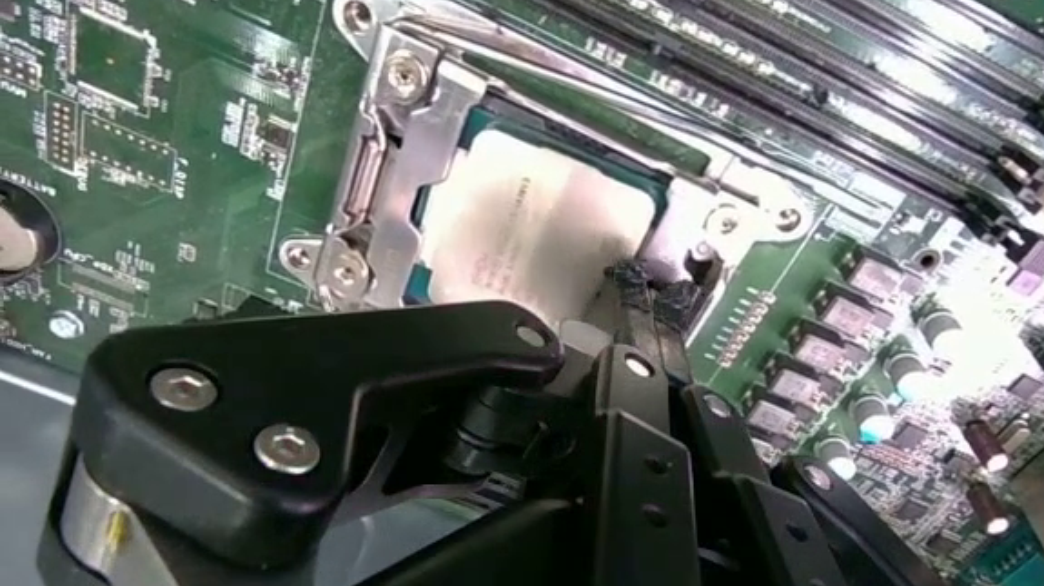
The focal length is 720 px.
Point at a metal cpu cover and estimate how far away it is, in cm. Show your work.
Location: (478, 195)
Opposite edges: (349, 145), (793, 239)
Apparent size = √((793 − 349)² + (239 − 145)²) = 454 px
True size ≈ 9.3 cm
Depth = focal length × true size ÷ apparent size = 720 × 9.3 ÷ 454 = 14.7 cm
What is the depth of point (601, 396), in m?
0.11
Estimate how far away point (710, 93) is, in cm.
13.6
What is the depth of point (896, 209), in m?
0.15
